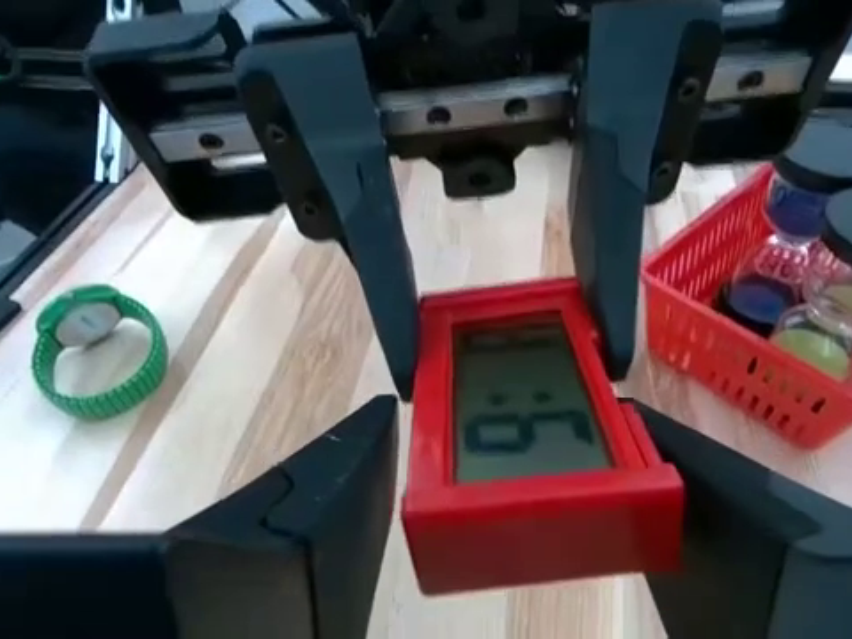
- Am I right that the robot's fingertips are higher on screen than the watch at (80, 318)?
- No.
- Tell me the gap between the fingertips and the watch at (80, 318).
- 28.3 centimetres.
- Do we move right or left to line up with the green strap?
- Left.
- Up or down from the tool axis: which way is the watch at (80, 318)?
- Down.
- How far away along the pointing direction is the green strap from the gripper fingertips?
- 15.1 centimetres.
